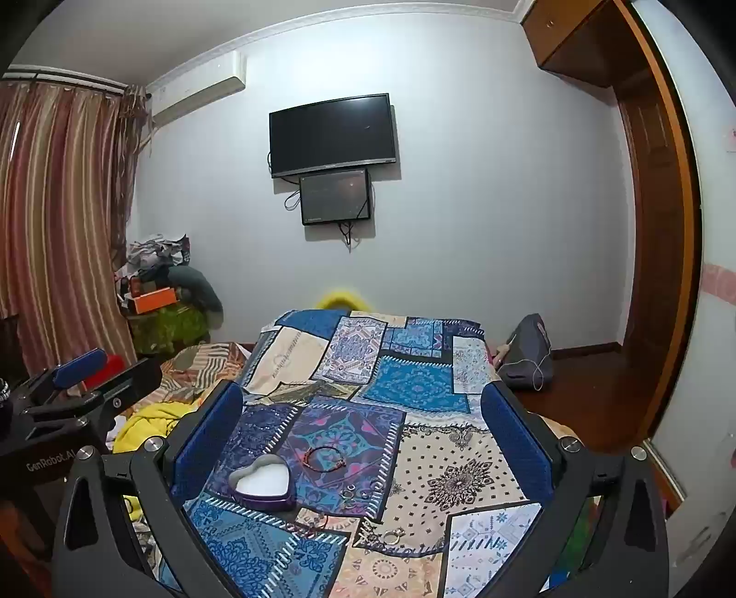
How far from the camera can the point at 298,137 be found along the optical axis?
1.420 meters

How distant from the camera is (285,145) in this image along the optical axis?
1.440 meters

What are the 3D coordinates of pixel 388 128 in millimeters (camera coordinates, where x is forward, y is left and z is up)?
(1346, -164, 971)

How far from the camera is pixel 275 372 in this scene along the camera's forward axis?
0.786m

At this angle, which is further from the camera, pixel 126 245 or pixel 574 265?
pixel 126 245

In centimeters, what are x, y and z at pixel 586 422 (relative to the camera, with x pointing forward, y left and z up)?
(102.5, -118.5, -61.1)

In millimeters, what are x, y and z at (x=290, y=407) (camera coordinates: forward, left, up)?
(547, 141, -211)

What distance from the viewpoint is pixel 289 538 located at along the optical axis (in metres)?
0.261

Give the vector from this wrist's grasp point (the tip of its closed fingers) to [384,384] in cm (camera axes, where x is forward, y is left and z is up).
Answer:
(61.6, -6.8, -17.9)

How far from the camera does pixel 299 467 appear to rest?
0.398m

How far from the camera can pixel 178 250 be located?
1610 mm

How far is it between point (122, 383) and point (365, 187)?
1.516 meters

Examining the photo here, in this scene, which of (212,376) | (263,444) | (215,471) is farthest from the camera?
(212,376)

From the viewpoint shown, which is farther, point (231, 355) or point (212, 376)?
point (231, 355)

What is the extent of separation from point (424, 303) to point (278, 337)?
1.017 m

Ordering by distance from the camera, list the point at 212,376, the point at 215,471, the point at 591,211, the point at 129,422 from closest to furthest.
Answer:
the point at 215,471 → the point at 129,422 → the point at 212,376 → the point at 591,211

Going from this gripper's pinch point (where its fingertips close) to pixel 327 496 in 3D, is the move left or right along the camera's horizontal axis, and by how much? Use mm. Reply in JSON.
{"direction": "left", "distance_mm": 47}

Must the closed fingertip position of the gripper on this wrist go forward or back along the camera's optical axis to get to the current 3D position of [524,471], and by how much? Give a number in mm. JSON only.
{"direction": "back", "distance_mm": 55}

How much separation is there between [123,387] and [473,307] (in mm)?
1727

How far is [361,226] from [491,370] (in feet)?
3.636

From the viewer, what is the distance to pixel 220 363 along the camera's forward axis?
1131 mm

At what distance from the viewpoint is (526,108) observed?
48.02 inches

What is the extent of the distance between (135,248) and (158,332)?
62.3cm

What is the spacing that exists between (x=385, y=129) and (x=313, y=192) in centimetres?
54.4

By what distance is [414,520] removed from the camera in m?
0.300

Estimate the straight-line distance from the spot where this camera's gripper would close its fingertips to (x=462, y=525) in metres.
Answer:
0.286

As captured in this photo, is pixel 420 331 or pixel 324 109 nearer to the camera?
pixel 420 331
